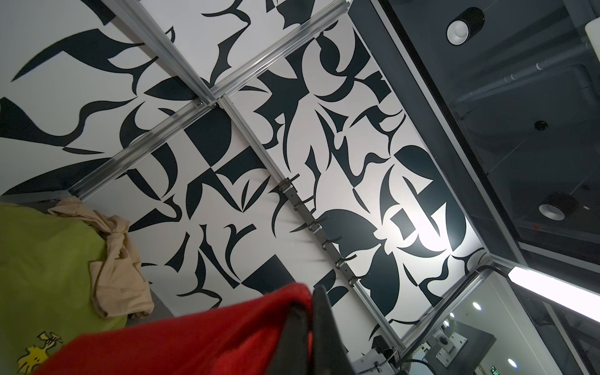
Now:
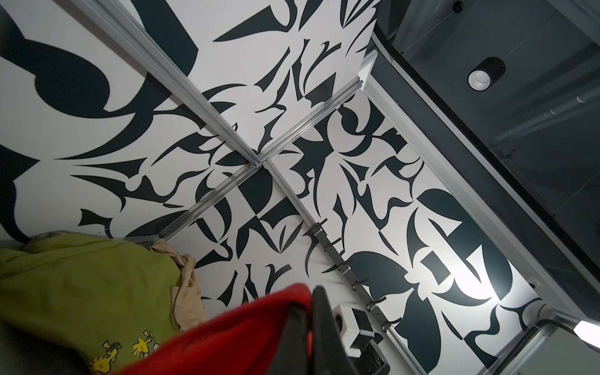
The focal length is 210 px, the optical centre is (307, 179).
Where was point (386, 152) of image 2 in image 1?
[367, 100]
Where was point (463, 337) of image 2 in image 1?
[418, 284]
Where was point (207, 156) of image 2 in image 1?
[129, 78]
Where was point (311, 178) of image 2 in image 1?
[281, 125]
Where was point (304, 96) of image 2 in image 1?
[276, 6]
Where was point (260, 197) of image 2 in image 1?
[216, 146]
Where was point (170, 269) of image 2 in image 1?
[86, 239]
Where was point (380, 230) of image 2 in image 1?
[354, 187]
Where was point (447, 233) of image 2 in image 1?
[418, 191]
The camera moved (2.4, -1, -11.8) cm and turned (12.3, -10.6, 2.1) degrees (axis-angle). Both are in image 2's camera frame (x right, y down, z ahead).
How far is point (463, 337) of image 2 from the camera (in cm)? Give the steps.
Same point in image 1: (418, 284)
Lens distortion: small, but non-square pixels can throw off triangulation
Estimated depth ≈ 71.0 cm
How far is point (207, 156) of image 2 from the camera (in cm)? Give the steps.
Same point in image 1: (129, 78)
Lens distortion: small, but non-square pixels can throw off triangulation
Estimated depth ≈ 60.0 cm
